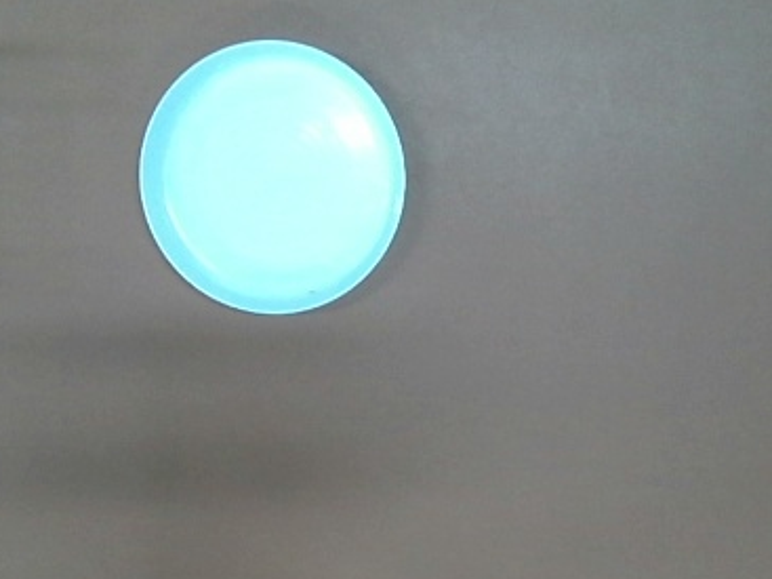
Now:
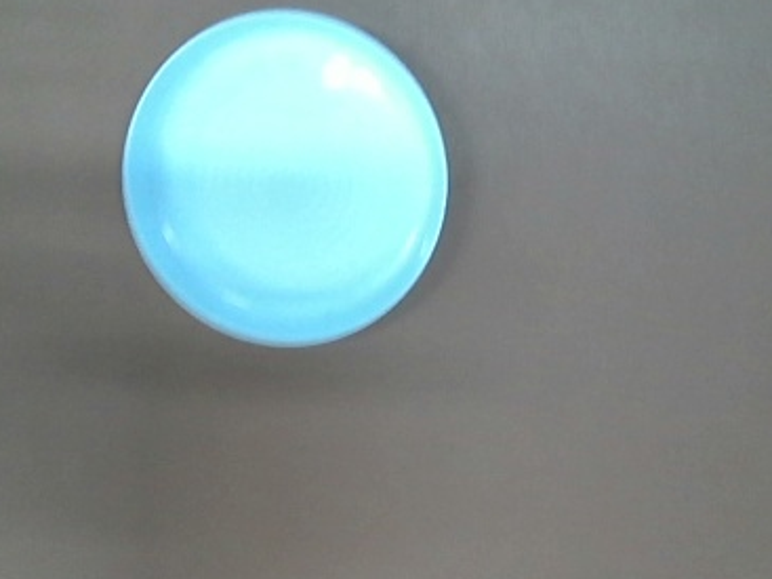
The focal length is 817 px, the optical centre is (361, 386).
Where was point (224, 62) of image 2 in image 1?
[219, 84]
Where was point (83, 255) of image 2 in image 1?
[104, 251]
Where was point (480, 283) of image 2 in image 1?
[439, 259]
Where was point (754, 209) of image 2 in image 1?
[661, 186]
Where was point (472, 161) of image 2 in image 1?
[425, 157]
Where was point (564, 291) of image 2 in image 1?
[510, 263]
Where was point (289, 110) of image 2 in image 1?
[273, 121]
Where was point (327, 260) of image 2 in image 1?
[309, 244]
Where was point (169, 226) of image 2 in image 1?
[176, 220]
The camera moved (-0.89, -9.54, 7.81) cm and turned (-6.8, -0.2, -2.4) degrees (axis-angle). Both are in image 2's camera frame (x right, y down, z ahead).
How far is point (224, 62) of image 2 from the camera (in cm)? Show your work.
In image 1: (219, 84)
Lens distortion: small
With the camera's turn undone = (219, 84) rotated by (6.8, 0.2, 2.4) degrees = (230, -38)
Disparity in y = -38 − 62 = -100 px
Pixels from centre = -38 − 386 = -424 px
Depth = (focal length × move down − pixels from centre × move ahead) / disparity = (817 × (-9.54) − (-424) × 7.81) / (-100) = (-7794.18 − (-3311.44)) / (-100) = -4482.74 / (-100) = 44.8 cm
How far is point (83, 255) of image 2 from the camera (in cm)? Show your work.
In image 1: (104, 251)
Lens distortion: small
With the camera's turn undone = (104, 251) rotated by (6.8, 0.2, 2.4) degrees = (108, 138)
Disparity in y = 138 − 255 = -117 px
Pixels from centre = 138 − 386 = -248 px
Depth = (focal length × move down − pixels from centre × move ahead) / disparity = (817 × (-9.54) − (-248) × 7.81) / (-117) = (-7794.18 − (-1936.88)) / (-117) = -5857.3 / (-117) = 50.1 cm
